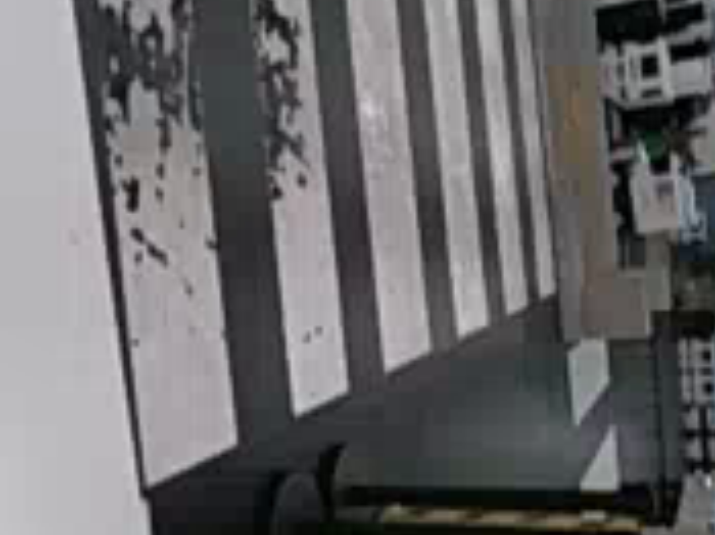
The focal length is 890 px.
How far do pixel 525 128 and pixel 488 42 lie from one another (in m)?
0.898

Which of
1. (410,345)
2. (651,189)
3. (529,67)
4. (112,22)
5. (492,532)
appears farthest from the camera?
(651,189)

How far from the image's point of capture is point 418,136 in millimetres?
3809

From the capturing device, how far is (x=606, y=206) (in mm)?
7514

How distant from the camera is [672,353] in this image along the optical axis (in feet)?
46.395

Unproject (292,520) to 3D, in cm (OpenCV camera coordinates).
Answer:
(-18.2, 68.4, 237.7)

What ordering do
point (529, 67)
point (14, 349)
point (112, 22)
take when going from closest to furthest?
point (14, 349)
point (112, 22)
point (529, 67)

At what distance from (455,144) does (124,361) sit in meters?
2.801

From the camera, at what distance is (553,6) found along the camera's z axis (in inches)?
266.27

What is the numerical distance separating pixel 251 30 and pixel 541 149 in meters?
4.083

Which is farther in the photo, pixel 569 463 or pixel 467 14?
pixel 569 463

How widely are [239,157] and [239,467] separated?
0.812 metres

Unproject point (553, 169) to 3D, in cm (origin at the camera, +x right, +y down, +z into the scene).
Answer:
(134.1, -68.7, 657.3)

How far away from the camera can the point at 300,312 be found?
2.611 meters

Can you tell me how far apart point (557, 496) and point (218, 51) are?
1.527m

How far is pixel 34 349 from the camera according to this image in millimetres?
527

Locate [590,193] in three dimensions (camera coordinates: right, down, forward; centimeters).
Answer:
(174.5, -56.0, 721.1)

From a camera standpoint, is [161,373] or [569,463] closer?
[161,373]

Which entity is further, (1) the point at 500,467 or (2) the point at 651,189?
(2) the point at 651,189

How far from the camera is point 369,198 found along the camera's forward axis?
321.2 cm

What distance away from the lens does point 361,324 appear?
3058mm

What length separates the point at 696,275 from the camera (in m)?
14.647

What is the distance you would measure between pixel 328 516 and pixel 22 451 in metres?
2.265
